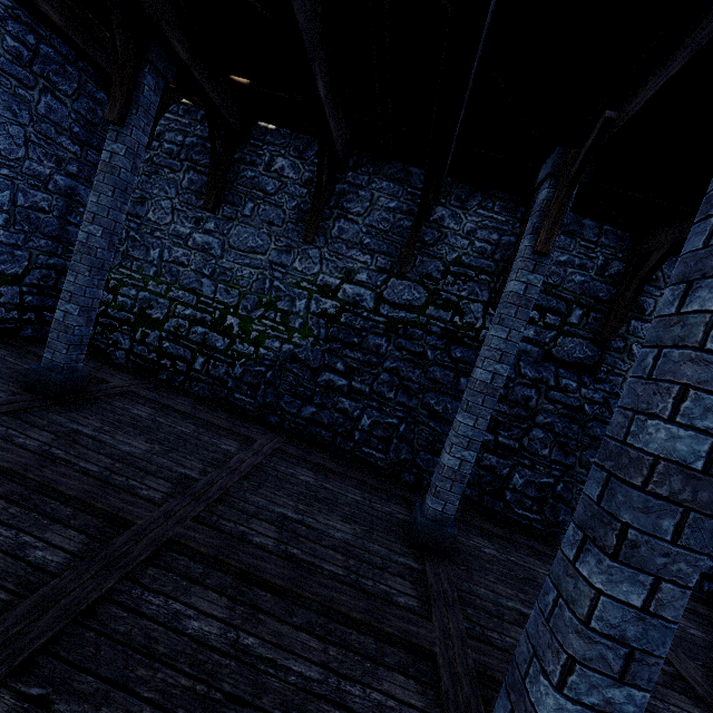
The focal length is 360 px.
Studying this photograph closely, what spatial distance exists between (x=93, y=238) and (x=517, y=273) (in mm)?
6048

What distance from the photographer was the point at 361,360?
7.34 m

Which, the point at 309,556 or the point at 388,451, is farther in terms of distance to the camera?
the point at 388,451

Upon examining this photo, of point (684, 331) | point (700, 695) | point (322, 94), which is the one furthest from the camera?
point (322, 94)

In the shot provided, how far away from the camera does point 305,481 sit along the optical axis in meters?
5.55

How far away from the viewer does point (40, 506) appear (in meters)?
3.27

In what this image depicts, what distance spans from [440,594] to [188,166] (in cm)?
902

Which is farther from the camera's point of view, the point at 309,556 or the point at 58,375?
the point at 58,375

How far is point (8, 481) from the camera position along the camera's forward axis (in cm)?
344

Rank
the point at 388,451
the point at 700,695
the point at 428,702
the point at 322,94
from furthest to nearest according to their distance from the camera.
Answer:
the point at 388,451
the point at 322,94
the point at 700,695
the point at 428,702

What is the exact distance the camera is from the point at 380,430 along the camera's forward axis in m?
7.03

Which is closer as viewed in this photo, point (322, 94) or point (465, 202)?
point (322, 94)

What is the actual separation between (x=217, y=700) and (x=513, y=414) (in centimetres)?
599

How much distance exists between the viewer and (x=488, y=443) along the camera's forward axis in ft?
22.1

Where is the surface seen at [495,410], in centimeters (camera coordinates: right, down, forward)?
(264, 103, 679)

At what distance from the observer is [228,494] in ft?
14.8

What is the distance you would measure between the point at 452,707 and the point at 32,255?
31.6ft

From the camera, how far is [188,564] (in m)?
3.20

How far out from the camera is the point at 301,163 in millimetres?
7477

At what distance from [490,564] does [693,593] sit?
461 centimetres

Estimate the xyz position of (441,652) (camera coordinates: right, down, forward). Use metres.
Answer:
(0.75, 2.61, 3.15)

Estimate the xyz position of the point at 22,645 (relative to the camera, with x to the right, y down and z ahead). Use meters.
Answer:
(-2.00, 1.73, 2.14)

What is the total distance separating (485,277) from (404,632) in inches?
237
